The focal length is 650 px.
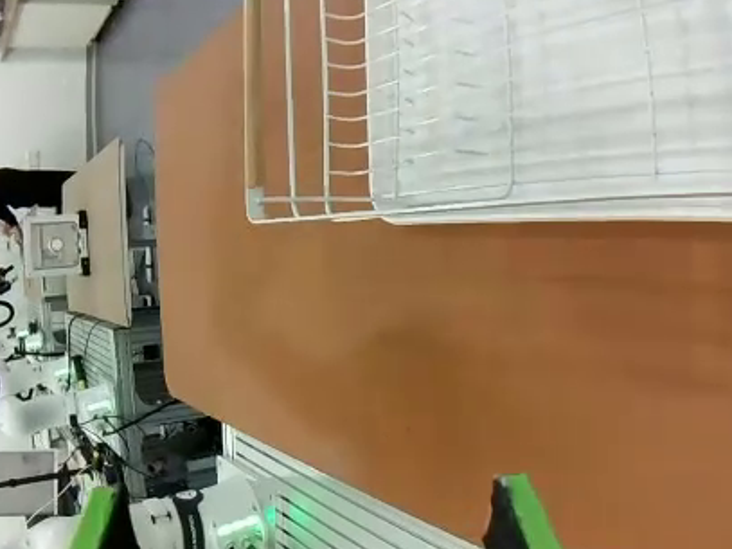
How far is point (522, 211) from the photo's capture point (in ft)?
1.563

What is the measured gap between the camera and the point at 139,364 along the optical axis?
2089mm

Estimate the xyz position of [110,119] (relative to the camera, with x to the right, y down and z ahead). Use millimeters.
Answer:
(-1944, -1232, 4688)

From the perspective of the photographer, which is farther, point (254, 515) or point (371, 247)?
point (254, 515)

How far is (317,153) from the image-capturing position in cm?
72.7

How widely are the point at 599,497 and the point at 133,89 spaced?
14.402 feet

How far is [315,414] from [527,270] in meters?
0.355

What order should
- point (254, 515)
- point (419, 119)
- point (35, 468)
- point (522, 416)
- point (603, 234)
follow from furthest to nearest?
point (35, 468), point (254, 515), point (419, 119), point (522, 416), point (603, 234)

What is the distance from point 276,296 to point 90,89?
4.525 m

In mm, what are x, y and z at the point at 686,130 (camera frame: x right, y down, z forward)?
(199, -93, 367)

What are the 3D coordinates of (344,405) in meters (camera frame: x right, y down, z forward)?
(-0.023, 0.140, 0.689)

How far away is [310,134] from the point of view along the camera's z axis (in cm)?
73.7

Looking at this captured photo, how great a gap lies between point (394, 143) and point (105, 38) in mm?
5131

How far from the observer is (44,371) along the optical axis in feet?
9.350

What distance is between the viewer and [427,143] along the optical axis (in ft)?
1.870

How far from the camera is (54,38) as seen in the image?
14.034 ft

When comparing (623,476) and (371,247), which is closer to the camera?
(623,476)

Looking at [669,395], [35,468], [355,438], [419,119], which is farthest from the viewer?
[35,468]

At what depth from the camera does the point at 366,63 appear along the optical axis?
0.643 metres

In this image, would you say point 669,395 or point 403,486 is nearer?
point 669,395

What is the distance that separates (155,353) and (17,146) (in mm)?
2994

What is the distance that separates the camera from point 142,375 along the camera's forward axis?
207.9 centimetres

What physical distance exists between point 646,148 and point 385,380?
0.341 metres
